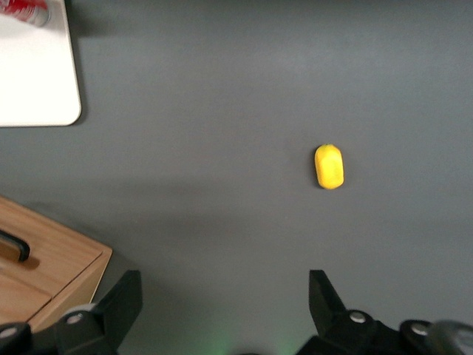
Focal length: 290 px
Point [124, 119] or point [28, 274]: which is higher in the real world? point [28, 274]
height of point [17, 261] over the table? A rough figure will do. 0.13m
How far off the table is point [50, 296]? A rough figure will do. 0.16m
